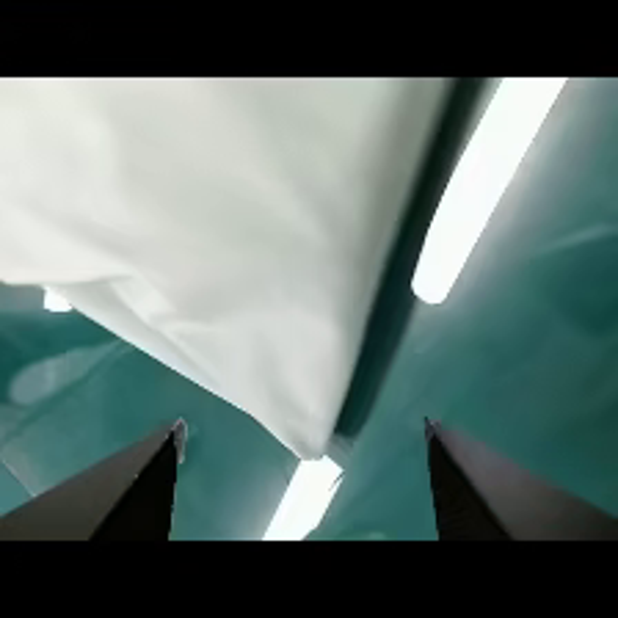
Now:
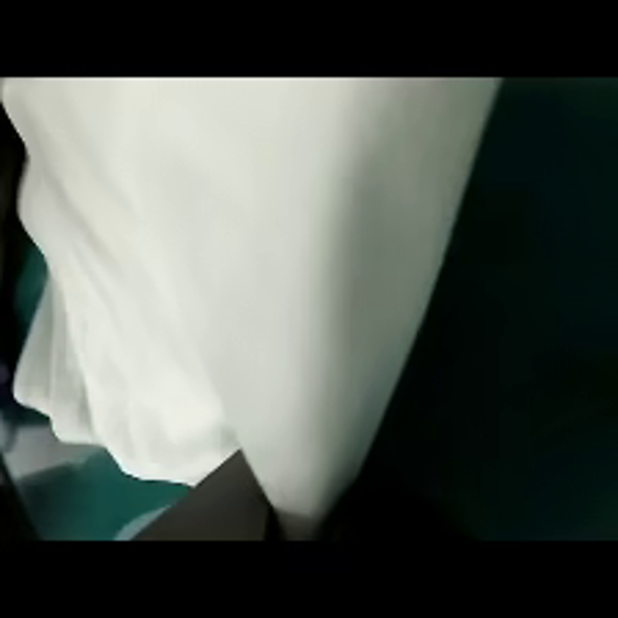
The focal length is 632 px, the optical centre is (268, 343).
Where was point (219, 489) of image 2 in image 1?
on the gripper
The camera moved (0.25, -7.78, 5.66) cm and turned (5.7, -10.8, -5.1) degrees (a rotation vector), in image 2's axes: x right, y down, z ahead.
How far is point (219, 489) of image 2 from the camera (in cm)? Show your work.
Match in image 1: it moves with the camera, so can't triangulate
Depth ≈ 12.2 cm
